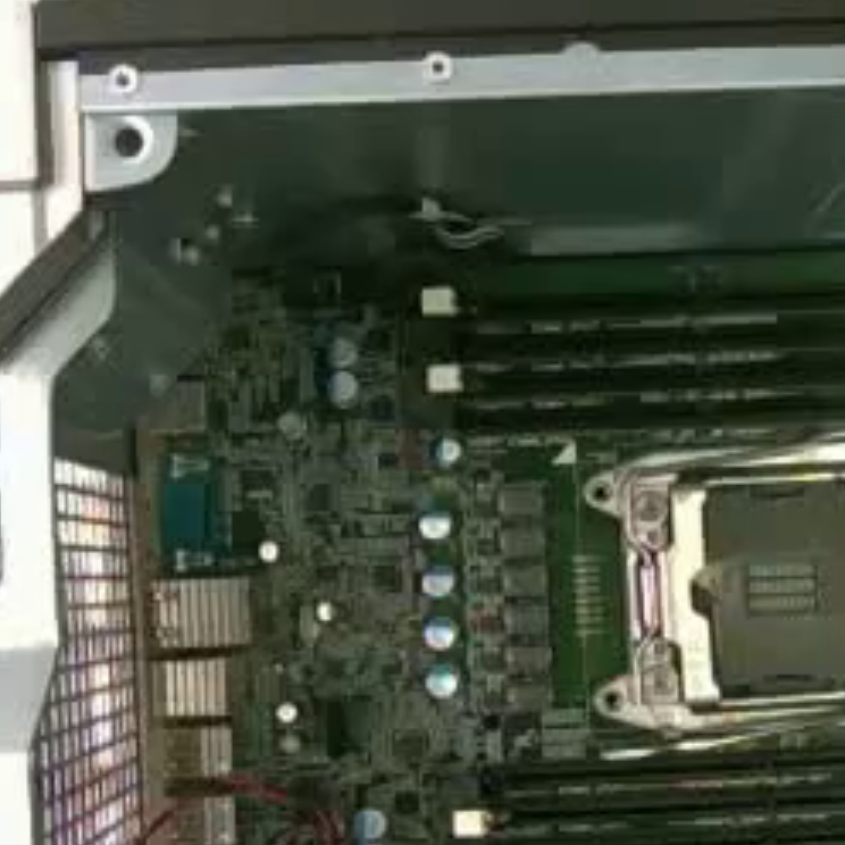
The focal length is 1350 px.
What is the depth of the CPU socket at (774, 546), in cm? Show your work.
Physical size ≈ 7.0 cm
Edge pixels: (770, 450), (782, 712)
Apparent size = √((782 − 770)² + (712 − 450)²) = 262 px
Depth = focal length × physical size ÷ apparent size = 1350 × 7.0 ÷ 262 = 36.1 cm
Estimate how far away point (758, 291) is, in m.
0.36
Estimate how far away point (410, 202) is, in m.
0.29
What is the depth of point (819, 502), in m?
0.36
